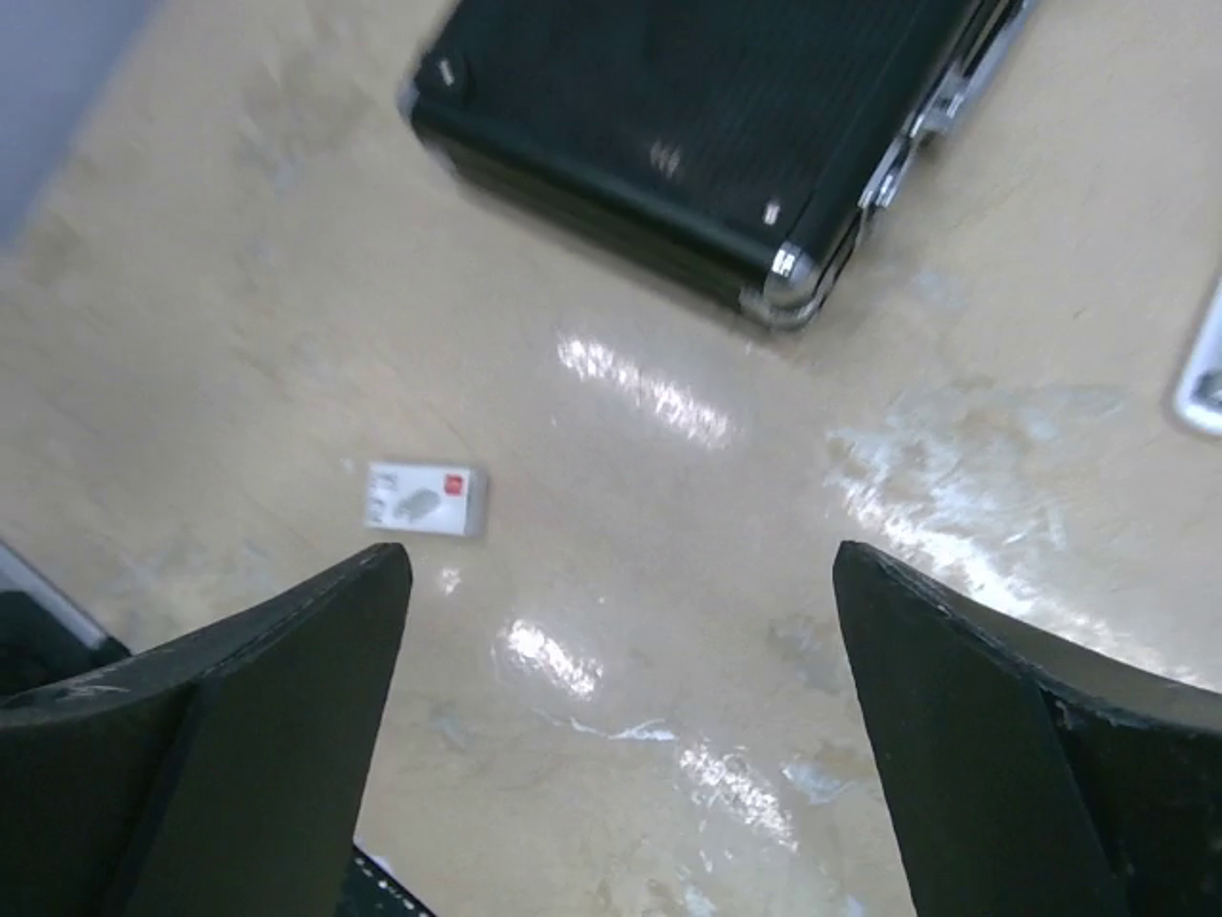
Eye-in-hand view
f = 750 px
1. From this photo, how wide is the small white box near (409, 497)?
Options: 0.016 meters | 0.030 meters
0.030 meters
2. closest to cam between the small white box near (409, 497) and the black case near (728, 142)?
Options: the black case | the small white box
the black case
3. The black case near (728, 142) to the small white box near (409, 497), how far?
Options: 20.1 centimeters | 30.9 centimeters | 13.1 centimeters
20.1 centimeters
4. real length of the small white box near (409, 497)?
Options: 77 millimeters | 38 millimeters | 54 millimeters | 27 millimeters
54 millimeters
